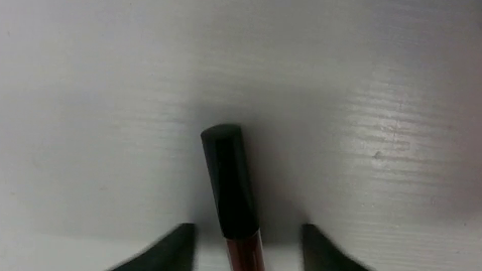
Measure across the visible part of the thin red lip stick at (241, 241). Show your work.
True span ≈ 1.2 cm
Edges: (227, 245), (260, 238)
Span in pixels = √((260 − 227)² + (245 − 238)²) = 34 px
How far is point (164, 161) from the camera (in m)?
0.139
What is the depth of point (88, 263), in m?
0.164
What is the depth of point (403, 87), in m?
0.122
